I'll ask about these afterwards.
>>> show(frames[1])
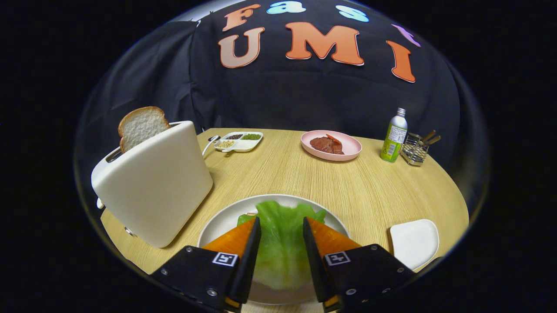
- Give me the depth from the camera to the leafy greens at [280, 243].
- 14.5 cm
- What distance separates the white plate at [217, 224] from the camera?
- 17.8 cm
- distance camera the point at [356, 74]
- 47.8 cm
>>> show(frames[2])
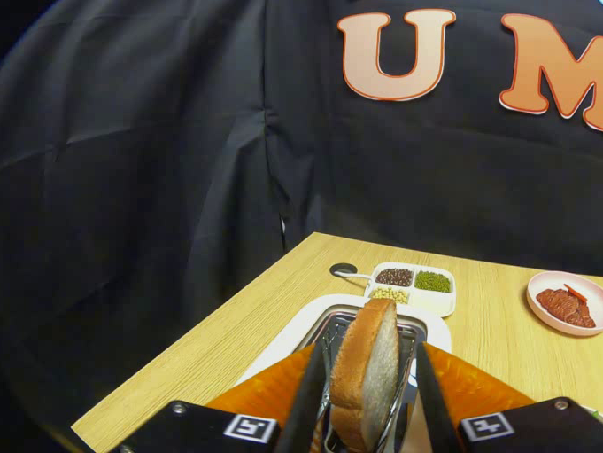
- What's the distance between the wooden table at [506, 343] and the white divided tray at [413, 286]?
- 20.4 cm
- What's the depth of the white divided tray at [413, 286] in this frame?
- 48.2 cm
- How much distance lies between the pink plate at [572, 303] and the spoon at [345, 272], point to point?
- 45.1 cm
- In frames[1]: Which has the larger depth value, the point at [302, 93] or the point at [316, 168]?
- The point at [302, 93]
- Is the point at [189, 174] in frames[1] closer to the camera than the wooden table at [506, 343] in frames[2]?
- Yes
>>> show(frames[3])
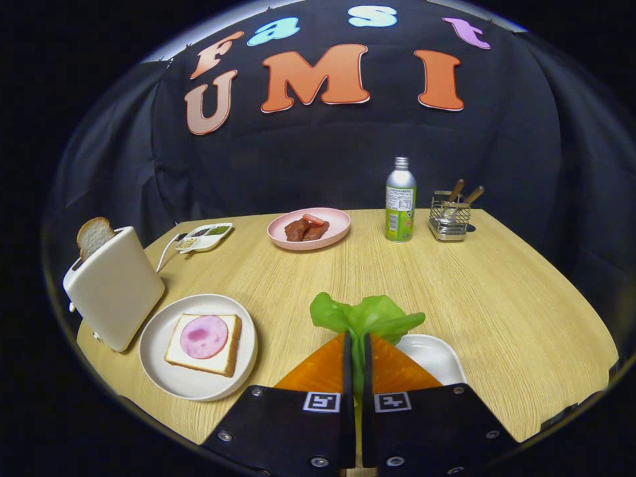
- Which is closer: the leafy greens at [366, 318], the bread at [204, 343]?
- The leafy greens
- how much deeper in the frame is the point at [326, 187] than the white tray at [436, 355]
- 58.3 cm
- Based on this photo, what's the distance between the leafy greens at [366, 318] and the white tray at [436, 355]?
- 11.7 cm
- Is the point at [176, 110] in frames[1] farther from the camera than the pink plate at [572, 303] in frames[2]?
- Yes
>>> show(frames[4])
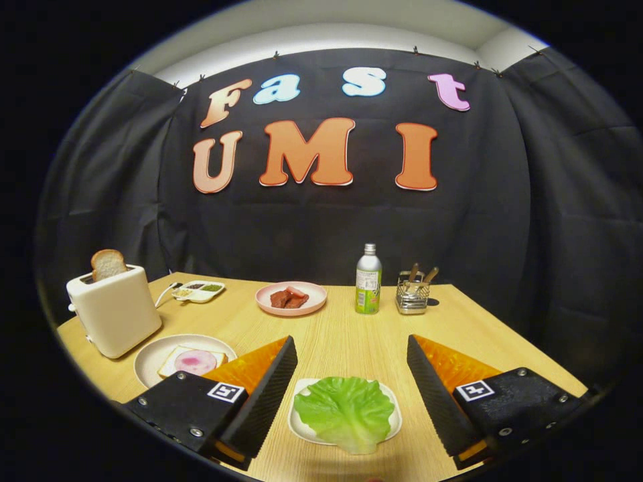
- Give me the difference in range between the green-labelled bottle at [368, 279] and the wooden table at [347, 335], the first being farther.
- 8.5 cm
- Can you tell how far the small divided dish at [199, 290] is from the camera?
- 63.2 cm
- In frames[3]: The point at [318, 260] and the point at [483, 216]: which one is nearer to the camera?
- The point at [318, 260]
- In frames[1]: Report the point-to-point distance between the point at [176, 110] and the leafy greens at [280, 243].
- 99.2 cm
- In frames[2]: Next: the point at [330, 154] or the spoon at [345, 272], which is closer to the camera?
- The spoon at [345, 272]
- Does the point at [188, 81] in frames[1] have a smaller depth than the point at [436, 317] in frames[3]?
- No
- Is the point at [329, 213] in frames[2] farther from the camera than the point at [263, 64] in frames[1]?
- Yes
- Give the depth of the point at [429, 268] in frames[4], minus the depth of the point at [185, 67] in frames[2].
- 15.9 cm
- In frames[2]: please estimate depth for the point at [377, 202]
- 82.5 cm
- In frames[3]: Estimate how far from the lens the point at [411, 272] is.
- 35.7 cm
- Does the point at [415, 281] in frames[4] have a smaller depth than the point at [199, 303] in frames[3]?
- No
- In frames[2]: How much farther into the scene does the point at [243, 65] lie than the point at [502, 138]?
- 21.0 cm
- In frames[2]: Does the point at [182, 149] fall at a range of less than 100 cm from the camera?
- Yes
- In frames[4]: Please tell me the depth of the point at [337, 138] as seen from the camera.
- 76.0 cm
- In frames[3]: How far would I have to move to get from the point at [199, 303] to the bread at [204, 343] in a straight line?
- 10.1 cm
